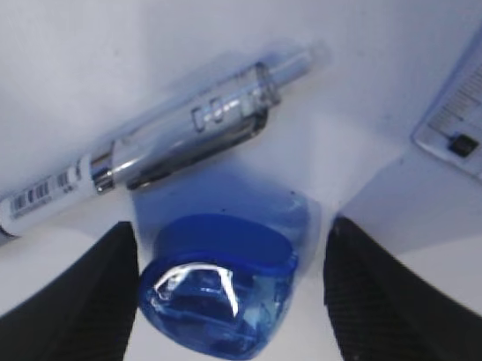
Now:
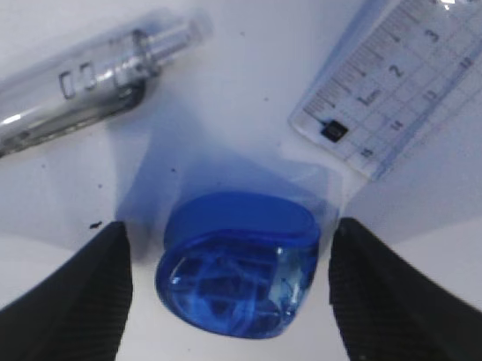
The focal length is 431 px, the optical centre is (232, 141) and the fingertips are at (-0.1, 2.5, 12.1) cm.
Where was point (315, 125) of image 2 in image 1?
[442, 140]
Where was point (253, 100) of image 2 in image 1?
[371, 120]
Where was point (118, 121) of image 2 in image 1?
[245, 146]
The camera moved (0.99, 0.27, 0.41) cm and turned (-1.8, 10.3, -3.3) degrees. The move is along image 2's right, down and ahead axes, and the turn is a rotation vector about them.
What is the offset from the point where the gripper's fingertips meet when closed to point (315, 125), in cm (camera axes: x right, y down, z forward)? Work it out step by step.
In image 1: (442, 140)
Lens distortion: small
Corrected for the turn = (442, 140) rotated by (1.8, -10.3, 3.3) degrees = (353, 136)
Shift in x = 353 - 315 = 38 px
Pixels from centre = 353 - 232 = 121 px
Depth = (focal length * move right - pixels from centre * move ahead) / shift = (431 * 0.99 - 121 * 0.41) / 38 = (426.69 - 49.61) / 38 = 377.08 / 38 = 9.9 cm
Right of the camera = (x - centre x) * depth / focal length = (315 - 232) * 9.9 / 431 = 1.9 cm
Down from the camera = (y - centre y) * depth / focal length = (125 - 141) * 9.9 / 431 = -0.4 cm
Offset = (right, down, depth) - fingertips = (1.9, -0.4, 9.9) - (-0.1, 2.5, 12.1) = (2.0, -2.9, -2.2) cm
Would the fingertips close on that exact spot? no
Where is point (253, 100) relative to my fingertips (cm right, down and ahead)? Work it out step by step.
In image 1: (371, 120)
Lens distortion: small
Corrected for the turn = (371, 120) rotated by (1.8, -10.3, 3.3) degrees = (291, 113)
Shift in x = 291 - 253 = 38 px
Pixels from centre = 291 - 232 = 59 px
Depth = (focal length * move right - pixels from centre * move ahead) / shift = (431 * 0.99 - 59 * 0.41) / 38 = (426.69 - 24.19) / 38 = 402.5 / 38 = 10.6 cm
Right of the camera = (x - centre x) * depth / focal length = (253 - 232) * 10.6 / 431 = 0.5 cm
Down from the camera = (y - centre y) * depth / focal length = (100 - 141) * 10.6 / 431 = -1.0 cm
Offset = (right, down, depth) - fingertips = (0.5, -1.0, 10.6) - (-0.1, 2.5, 12.1) = (0.6, -3.5, -1.5) cm
Would the fingertips close on that exact spot? no
